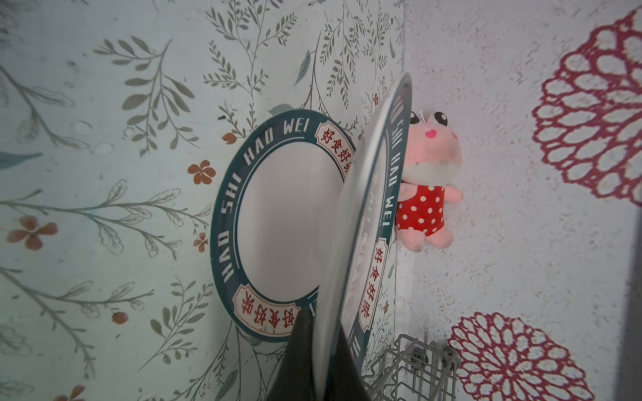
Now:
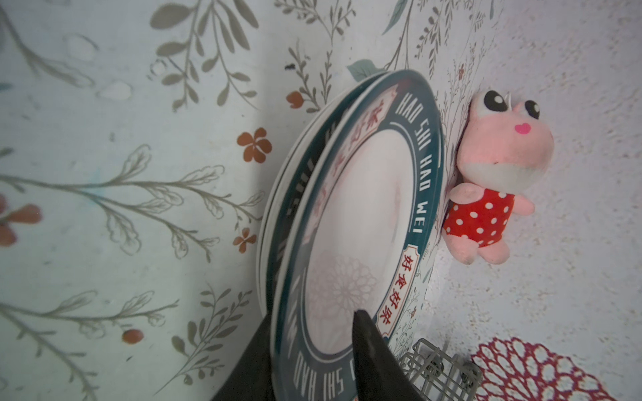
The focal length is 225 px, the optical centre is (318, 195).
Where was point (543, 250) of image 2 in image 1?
[478, 229]
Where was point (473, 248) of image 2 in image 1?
[420, 237]
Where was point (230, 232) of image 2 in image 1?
[189, 236]
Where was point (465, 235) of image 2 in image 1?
[411, 227]
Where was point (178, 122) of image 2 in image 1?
[143, 162]
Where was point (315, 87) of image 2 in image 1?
[244, 128]
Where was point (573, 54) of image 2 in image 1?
[460, 74]
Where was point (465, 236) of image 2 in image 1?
[411, 228]
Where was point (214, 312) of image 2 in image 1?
[183, 300]
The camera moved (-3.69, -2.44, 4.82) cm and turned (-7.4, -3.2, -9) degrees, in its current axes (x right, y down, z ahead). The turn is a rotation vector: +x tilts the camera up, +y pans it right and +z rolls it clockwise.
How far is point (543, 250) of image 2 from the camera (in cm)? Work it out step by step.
Match in image 1: (478, 229)
Lens distortion: small
Without the rotation = (478, 229) rotated by (7.4, 3.2, 9) degrees = (489, 227)
Parallax in x = 489 - 543 = -54 px
Pixels from centre = 489 - 318 = 171 px
Depth = (focal length * move right - pixels from centre * move ahead) / parallax = (225 * (-3.69) - 171 * 4.82) / (-54) = (-830.25 - 824.22) / (-54) = -1654.47 / (-54) = 30.6 cm
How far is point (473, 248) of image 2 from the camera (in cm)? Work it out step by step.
Match in image 1: (420, 237)
Lens distortion: small
Without the rotation = (420, 237) rotated by (7.4, 3.2, 9) degrees = (428, 225)
Parallax in x = 428 - 473 = -45 px
Pixels from centre = 428 - 318 = 110 px
Depth = (focal length * move right - pixels from centre * move ahead) / parallax = (225 * (-3.69) - 110 * 4.82) / (-45) = (-830.25 - 530.2) / (-45) = -1360.45 / (-45) = 30.2 cm
